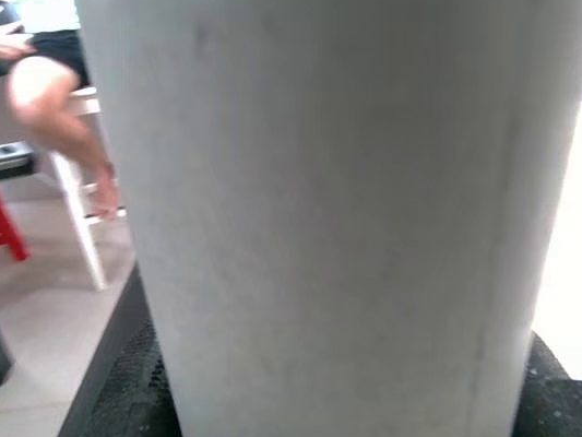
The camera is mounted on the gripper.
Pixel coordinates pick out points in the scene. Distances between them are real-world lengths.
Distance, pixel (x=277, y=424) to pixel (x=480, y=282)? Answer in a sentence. distance from pixel (x=277, y=424) to pixel (x=480, y=282) is roughly 31 millimeters
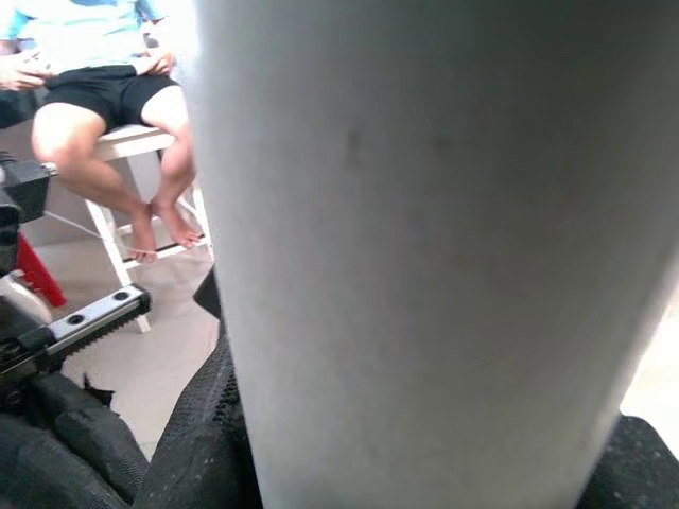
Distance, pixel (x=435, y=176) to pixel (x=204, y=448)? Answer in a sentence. distance from pixel (x=435, y=176) to pixel (x=204, y=448) is roughly 49 millimeters
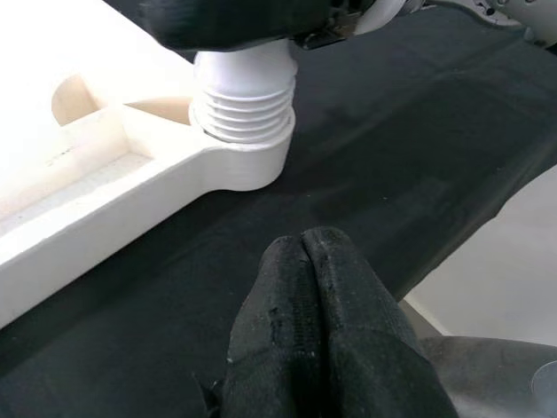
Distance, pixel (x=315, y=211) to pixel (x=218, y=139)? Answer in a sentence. distance from pixel (x=315, y=211) to pixel (x=218, y=139) is roughly 85 millimeters
